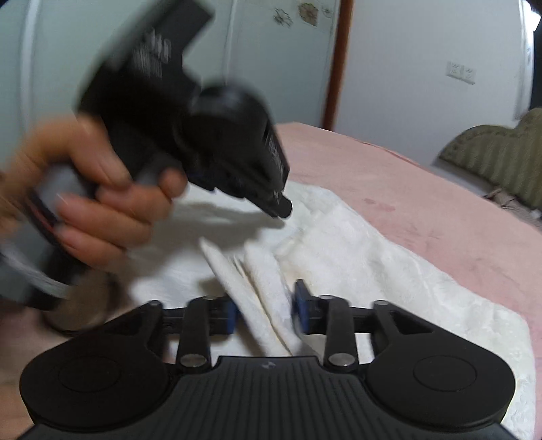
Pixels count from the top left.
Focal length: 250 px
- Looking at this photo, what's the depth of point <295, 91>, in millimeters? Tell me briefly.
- The depth of point <295, 91> is 1260 millimeters.
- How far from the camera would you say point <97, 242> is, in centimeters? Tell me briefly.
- Relative to the camera, point <97, 242> sits at a depth of 12 centimeters.
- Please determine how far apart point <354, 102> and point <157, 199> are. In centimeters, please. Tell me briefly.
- Between point <354, 102> and point <157, 199>, the distance is 163 centimeters.
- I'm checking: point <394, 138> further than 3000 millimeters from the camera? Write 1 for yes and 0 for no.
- 0
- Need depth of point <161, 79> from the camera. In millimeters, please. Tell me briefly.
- The estimated depth of point <161, 79> from the camera is 107 millimeters.
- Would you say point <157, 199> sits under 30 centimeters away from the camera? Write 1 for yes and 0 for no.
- 1
